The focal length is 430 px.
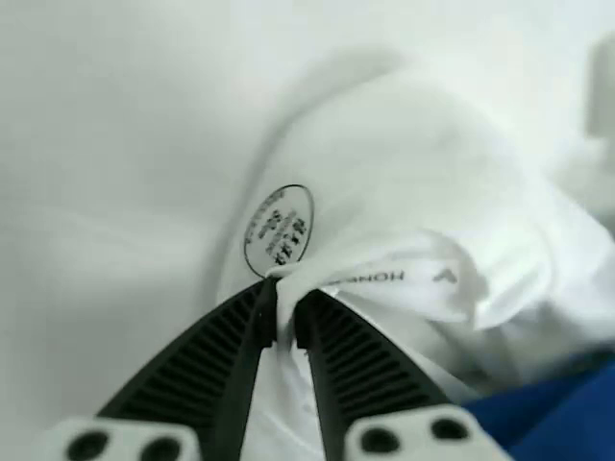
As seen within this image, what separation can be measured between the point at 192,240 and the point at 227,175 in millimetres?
26

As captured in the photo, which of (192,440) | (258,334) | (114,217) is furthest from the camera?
(114,217)

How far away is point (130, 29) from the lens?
13.3cm

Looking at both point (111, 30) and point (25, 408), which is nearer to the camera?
point (111, 30)

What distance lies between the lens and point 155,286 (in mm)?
154

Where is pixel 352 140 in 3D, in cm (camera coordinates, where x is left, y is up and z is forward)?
(-1.4, 2.8, 13.4)

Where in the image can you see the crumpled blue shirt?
(567, 409)

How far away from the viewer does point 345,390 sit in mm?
91

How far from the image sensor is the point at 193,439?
73mm

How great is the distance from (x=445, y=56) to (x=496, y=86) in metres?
0.018

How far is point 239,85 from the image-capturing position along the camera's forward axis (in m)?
0.136

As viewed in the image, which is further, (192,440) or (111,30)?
(111,30)

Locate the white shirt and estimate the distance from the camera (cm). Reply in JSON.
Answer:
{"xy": [423, 173], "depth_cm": 13.3}

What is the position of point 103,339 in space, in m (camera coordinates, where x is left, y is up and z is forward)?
(0.075, -0.040, 0.161)

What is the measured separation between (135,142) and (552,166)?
0.444ft

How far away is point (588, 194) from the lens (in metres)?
0.140

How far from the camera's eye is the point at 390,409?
8.4 cm

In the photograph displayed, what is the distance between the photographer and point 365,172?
0.135 m

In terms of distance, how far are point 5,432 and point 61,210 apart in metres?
0.099
